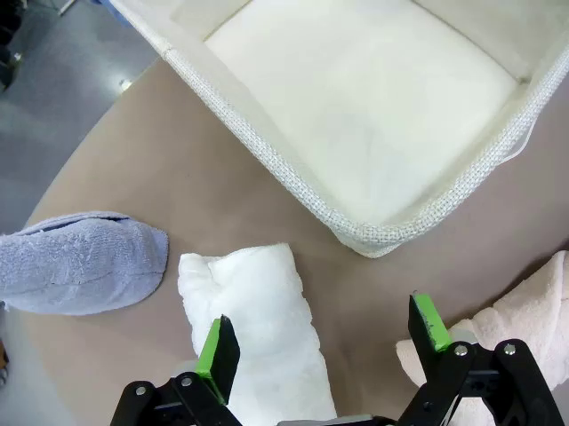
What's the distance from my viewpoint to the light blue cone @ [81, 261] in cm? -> Roughly 17.5 cm from the viewpoint.
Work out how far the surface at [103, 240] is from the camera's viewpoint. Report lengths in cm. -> Its depth is about 19.4 cm.
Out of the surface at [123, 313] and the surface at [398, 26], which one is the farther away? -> It would be the surface at [123, 313].
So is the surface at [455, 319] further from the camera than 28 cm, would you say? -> No.
